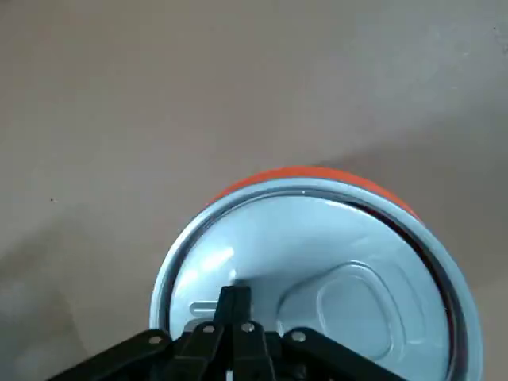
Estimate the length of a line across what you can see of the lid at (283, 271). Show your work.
Actual size: about 12.5 cm
Opposite edges: (185, 254), (442, 300)
Apparent size = sqrt((442 - 185)^2 + (300 - 254)^2) = 261 px
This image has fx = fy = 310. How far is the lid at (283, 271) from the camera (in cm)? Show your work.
Distance from the camera = focal length * actual size / apparent size = 310 * 12.5 / 261 = 14.8 cm
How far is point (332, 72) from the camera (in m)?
0.35
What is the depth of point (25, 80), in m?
0.42
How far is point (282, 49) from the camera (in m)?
0.36
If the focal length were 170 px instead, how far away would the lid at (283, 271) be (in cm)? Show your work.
Distance from the camera = focal length * actual size / apparent size = 170 * 12.5 / 261 = 8.1 cm
